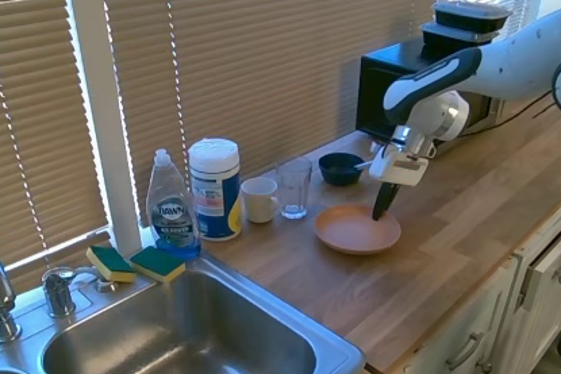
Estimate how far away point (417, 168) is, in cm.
127.8
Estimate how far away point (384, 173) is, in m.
1.175
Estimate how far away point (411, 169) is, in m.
1.256
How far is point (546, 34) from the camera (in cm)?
81.2
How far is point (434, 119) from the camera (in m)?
1.080
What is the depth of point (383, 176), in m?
1.176
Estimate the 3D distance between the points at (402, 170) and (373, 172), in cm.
9.1
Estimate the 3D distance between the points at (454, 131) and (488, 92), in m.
0.169
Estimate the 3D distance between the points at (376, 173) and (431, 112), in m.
0.174
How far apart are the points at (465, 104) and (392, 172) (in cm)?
20.6
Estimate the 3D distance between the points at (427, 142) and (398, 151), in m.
0.076
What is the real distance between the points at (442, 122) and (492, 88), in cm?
17.1
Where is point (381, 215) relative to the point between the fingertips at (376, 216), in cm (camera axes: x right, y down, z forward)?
1.0, -0.3, -1.2
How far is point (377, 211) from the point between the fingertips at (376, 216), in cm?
2.0
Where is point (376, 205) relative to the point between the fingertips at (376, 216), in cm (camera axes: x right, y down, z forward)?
-0.3, -2.5, -1.5
